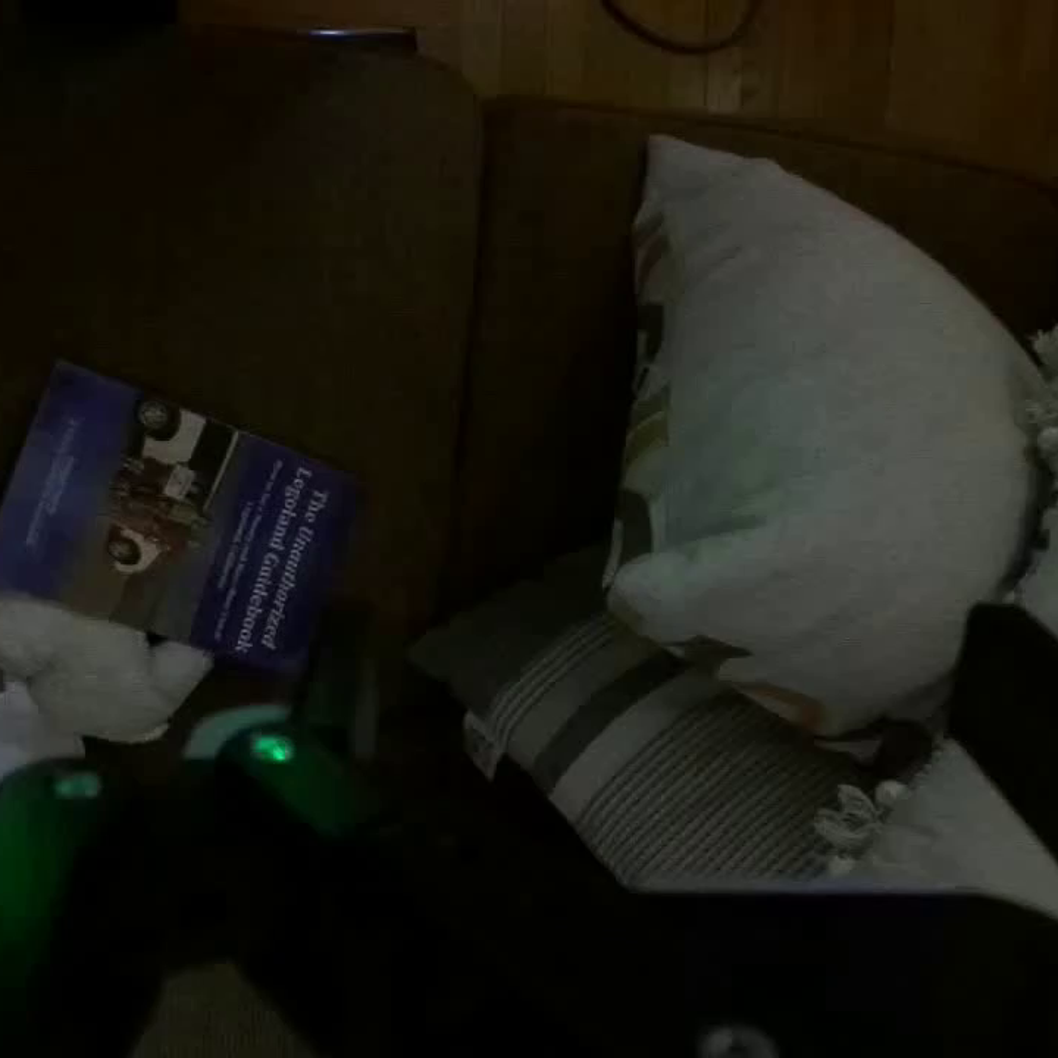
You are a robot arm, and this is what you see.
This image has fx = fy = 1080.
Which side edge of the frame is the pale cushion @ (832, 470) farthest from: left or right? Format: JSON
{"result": "left"}
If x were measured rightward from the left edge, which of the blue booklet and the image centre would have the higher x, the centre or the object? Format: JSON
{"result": "the centre"}
